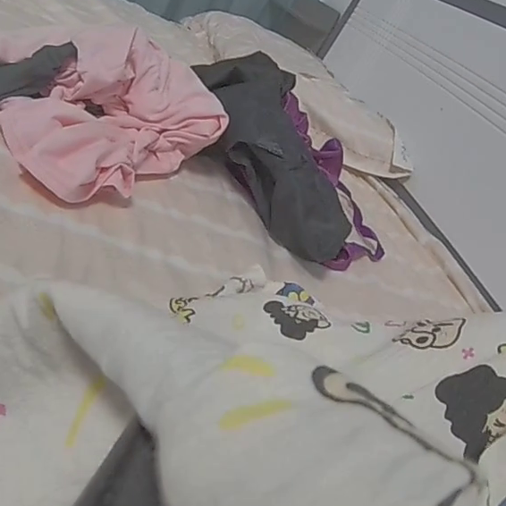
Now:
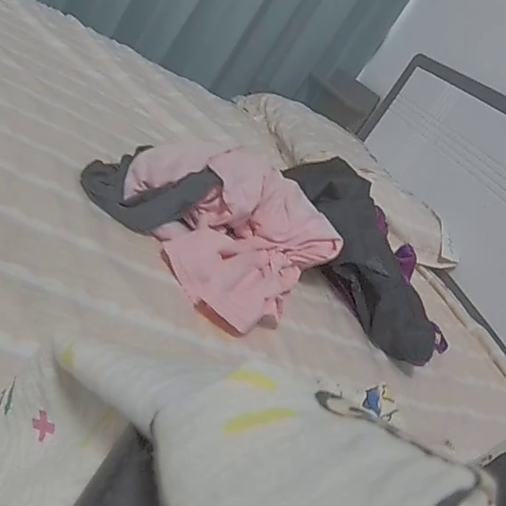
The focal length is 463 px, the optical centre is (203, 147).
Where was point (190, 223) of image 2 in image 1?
[39, 96]
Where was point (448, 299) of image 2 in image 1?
[398, 208]
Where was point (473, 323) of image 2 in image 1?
[427, 235]
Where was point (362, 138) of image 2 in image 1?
[321, 55]
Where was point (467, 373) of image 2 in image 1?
[407, 284]
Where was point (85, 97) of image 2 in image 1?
out of view
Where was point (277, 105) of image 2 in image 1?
[220, 20]
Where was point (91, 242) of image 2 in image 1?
out of view
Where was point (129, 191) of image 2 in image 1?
out of view
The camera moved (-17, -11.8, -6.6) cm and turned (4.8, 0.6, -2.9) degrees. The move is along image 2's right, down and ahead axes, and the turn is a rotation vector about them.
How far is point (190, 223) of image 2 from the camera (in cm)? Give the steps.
In image 1: (39, 96)
Lens distortion: small
Corrected for the turn = (39, 96) rotated by (-4.8, -0.6, 2.9) degrees = (36, 127)
Shift in x = 36 - 190 = -154 px
Pixels from centre = 36 - 203 = -167 px
Depth = (focal length * move right - pixels from centre * move ahead) / shift = (463 * (-17) - (-167) * (-6.6)) / (-154) = (-7871 - 1102.2) / (-154) = -8973.2 / (-154) = 58.3 cm
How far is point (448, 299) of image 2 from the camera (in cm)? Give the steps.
In image 1: (398, 208)
Lens distortion: too large to triangulate
Estimated depth ~ 91.4 cm
